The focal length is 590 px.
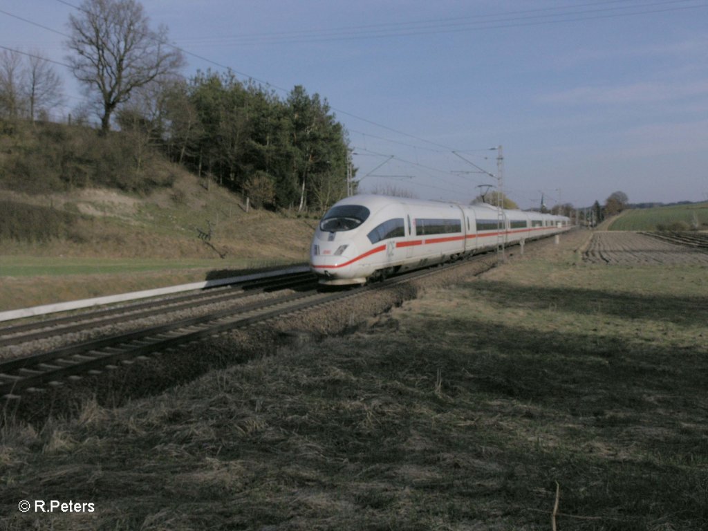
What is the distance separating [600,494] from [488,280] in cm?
1808

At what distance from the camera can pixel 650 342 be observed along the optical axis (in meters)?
9.94

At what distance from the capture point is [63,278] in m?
19.3

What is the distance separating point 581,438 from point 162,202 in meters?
46.9

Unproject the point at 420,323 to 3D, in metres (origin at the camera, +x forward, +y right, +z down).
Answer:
(12.30, 1.37, 1.19)

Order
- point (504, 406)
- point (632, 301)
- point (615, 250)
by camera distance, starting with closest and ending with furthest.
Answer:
point (504, 406)
point (632, 301)
point (615, 250)

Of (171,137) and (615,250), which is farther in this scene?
(171,137)

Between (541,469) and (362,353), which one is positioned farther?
(362,353)

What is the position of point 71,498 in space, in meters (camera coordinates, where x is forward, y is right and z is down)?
(3.92, -1.86, 1.54)

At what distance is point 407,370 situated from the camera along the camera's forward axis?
793 centimetres

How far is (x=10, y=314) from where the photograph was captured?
1498 centimetres

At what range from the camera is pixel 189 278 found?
2309 cm

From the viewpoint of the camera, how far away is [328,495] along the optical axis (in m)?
3.92

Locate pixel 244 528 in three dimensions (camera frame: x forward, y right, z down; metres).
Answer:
(3.50, -0.65, 1.55)

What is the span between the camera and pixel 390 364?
844 cm

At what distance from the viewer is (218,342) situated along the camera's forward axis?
38.6ft

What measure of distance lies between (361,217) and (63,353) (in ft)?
35.3

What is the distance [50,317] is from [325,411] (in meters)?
12.1

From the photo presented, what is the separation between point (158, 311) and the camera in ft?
49.5

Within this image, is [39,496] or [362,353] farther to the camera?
[362,353]

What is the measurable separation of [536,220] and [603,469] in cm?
5711

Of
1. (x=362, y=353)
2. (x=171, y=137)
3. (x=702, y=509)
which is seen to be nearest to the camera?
(x=702, y=509)

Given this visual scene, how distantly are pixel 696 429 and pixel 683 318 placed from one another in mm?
8173
